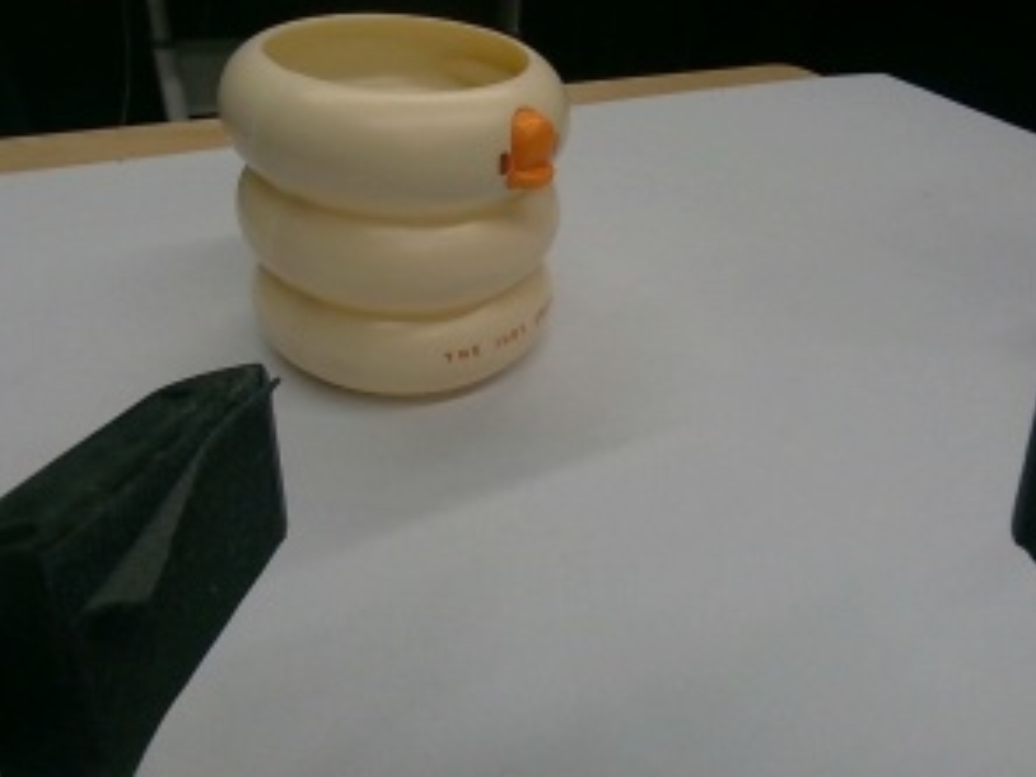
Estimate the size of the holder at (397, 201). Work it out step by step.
Actual size: about 13.1 cm
Opposite edges: (393, 15), (393, 397)
Size in pixels = 397 - 15 = 382 px
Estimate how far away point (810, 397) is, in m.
0.277
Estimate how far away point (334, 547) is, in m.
0.200
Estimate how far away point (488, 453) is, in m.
0.235
